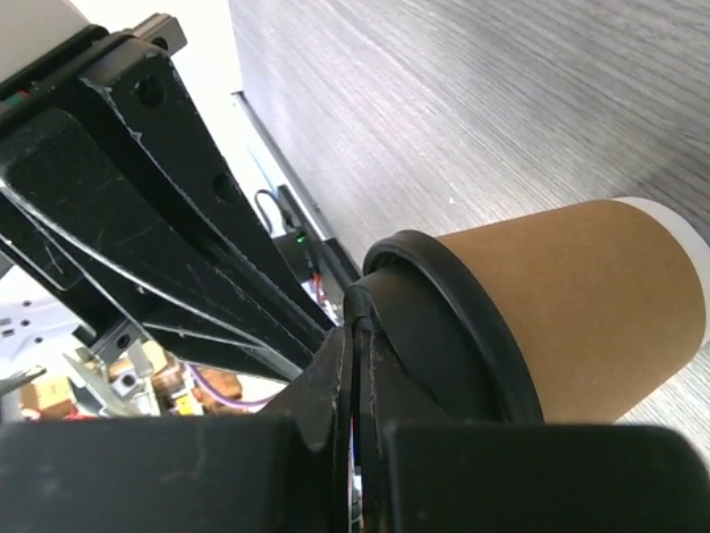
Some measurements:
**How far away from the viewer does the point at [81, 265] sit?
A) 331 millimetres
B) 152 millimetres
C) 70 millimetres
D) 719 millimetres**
B

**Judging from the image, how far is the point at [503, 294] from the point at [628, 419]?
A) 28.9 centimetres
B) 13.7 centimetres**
B

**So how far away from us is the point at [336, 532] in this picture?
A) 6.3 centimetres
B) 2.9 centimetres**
A

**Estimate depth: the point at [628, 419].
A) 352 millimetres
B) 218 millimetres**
B

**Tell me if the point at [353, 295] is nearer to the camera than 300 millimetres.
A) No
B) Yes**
B

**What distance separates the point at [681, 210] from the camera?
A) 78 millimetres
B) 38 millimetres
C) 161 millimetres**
C

